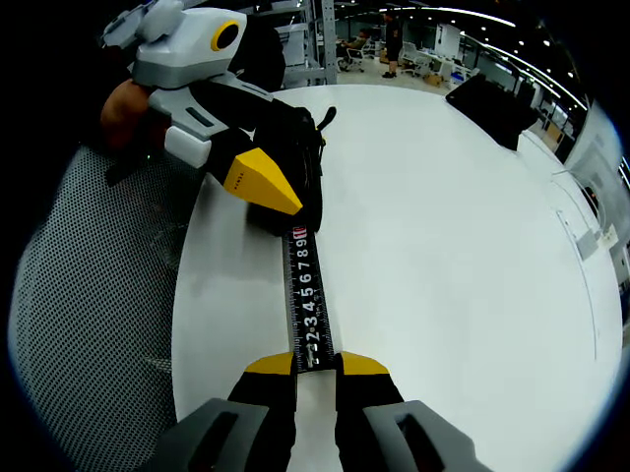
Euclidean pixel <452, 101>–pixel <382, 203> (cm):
45
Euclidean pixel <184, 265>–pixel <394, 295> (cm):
18
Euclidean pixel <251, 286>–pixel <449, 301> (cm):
16
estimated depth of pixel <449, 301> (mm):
138
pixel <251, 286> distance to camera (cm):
15
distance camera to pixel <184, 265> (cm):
17
